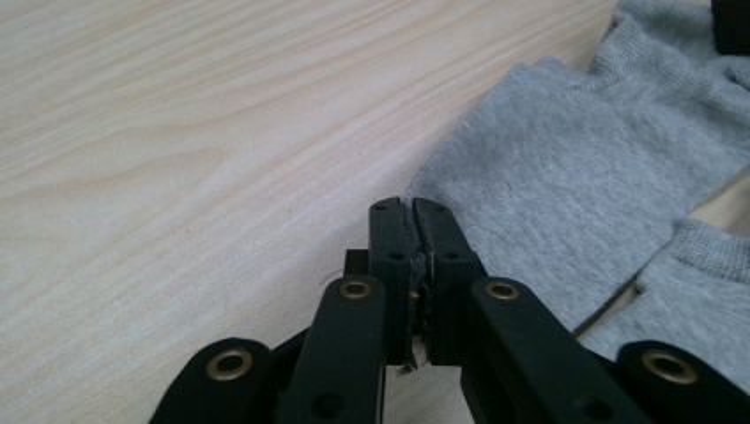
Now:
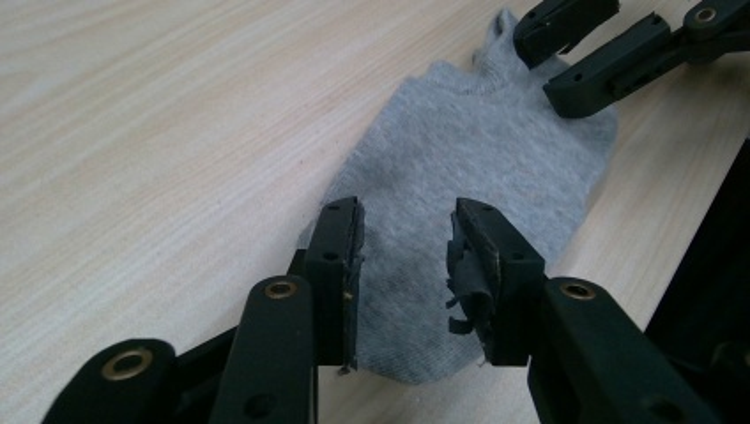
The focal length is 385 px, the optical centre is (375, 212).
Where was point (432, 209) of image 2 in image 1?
moved
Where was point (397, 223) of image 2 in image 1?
moved
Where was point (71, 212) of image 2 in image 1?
hidden
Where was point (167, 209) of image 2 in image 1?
hidden
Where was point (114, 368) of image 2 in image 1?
on the gripper
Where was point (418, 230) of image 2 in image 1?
moved
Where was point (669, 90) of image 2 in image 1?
out of view
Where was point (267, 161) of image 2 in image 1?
hidden
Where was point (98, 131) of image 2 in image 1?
[291, 240]
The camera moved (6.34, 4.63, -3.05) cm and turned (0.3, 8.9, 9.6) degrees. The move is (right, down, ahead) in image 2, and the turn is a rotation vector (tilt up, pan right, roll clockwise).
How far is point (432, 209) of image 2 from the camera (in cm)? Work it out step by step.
Match in image 1: it moved, so can't triangulate
Depth by eye ~ 12.8 cm
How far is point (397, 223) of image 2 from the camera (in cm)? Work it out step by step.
Match in image 1: it moved, so can't triangulate
Depth by eye ~ 12.2 cm
